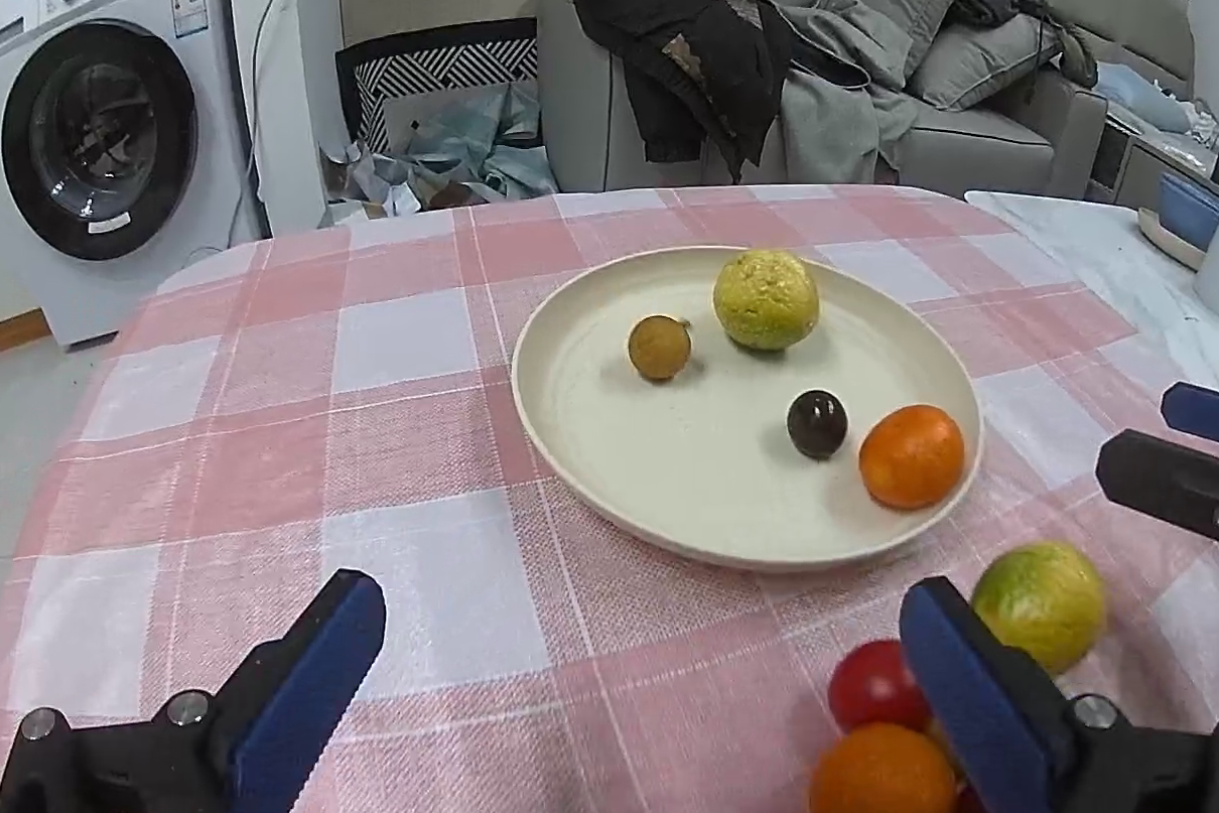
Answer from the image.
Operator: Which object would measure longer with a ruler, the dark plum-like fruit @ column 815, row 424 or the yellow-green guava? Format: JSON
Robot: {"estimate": "yellow-green guava"}
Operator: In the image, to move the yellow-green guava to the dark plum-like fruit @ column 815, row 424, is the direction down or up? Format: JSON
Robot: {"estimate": "down"}
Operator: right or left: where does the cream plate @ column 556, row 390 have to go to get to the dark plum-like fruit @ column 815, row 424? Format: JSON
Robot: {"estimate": "right"}
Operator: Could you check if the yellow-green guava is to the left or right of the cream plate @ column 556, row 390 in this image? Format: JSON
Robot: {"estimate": "right"}
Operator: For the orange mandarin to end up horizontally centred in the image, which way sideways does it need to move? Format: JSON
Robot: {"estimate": "left"}
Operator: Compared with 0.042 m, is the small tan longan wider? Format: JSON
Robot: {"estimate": false}
